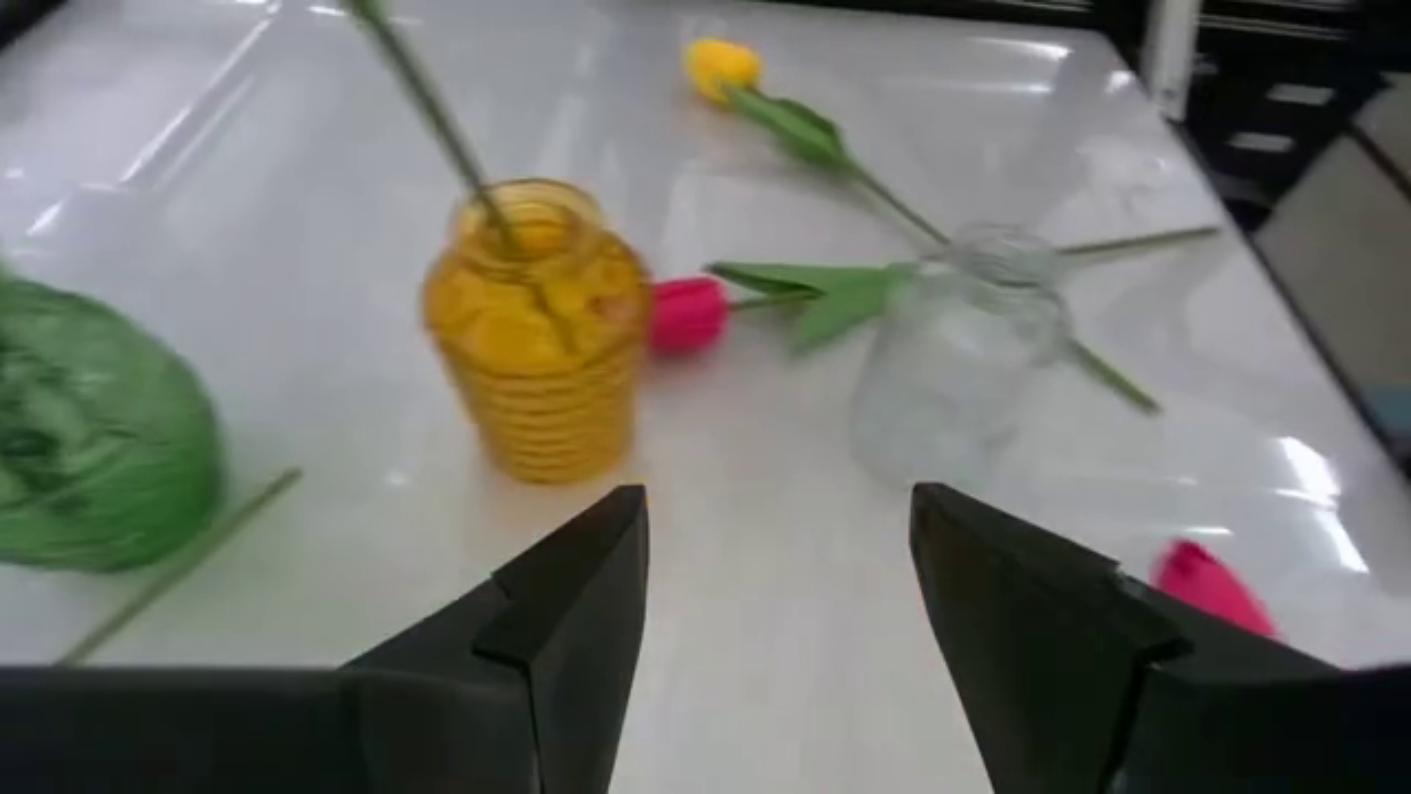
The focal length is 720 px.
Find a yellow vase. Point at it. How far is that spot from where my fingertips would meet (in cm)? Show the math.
Where the fingertips would meet: at (777, 529), depth: about 11.0 cm
Yellow vase: at (536, 331), depth: about 21.4 cm
Ahead = object depth - fingertip depth = 21.4 - 11.0 = 10.4 cm
Right of the fingertips: about -6.2 cm
Down from the fingertips: about -4.1 cm
Total distance = sqrt(ahead^2 + right^2 + down^2) = sqrt(10.4^2 + (-6.2)^2 + (-4.1)^2) = 12.8 cm
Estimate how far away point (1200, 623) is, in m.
0.064
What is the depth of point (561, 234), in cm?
21.4
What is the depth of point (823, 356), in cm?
32.4
